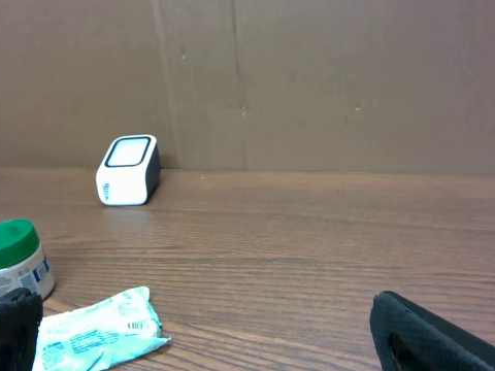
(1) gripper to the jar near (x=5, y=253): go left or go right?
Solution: Left, I think.
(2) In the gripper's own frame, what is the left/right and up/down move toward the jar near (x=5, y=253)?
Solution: It's 21.2 cm left and 13.3 cm down.
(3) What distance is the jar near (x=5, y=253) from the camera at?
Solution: I'd estimate 33.8 cm.
